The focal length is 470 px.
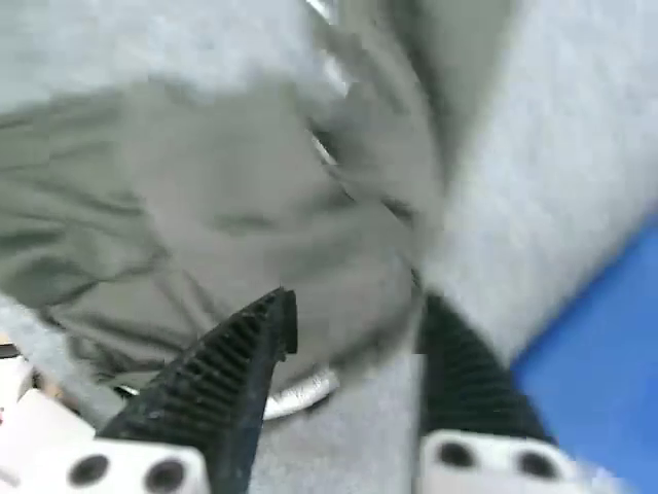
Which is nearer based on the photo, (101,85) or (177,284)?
(101,85)

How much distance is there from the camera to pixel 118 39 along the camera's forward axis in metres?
0.185

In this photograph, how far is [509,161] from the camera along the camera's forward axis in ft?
0.683

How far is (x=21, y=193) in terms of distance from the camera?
0.692 ft

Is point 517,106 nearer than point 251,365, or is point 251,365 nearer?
point 251,365

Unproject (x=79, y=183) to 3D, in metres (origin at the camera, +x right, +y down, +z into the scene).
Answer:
(-0.108, -0.025, 0.209)

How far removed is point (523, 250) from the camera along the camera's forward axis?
8.95 inches

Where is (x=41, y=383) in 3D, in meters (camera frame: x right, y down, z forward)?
(-0.151, 0.076, 0.251)

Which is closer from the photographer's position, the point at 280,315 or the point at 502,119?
the point at 280,315

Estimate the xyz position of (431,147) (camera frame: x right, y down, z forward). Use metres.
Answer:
(0.047, -0.041, 0.205)

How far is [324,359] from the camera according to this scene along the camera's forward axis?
0.253 metres

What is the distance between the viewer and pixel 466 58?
190mm

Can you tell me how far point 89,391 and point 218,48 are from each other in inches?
7.50

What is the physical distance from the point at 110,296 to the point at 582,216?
0.231m

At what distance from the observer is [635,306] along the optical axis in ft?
0.712

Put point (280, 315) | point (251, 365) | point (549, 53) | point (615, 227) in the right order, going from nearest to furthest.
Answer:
point (251, 365) < point (280, 315) < point (549, 53) < point (615, 227)

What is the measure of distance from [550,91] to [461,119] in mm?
38

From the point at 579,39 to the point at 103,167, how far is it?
8.10 inches

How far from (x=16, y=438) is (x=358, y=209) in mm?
217

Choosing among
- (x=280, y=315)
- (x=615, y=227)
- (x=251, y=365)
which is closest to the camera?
(x=251, y=365)

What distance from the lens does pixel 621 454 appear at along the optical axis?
9.97 inches

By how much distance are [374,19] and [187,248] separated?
0.427 ft

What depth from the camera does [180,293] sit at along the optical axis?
234 mm
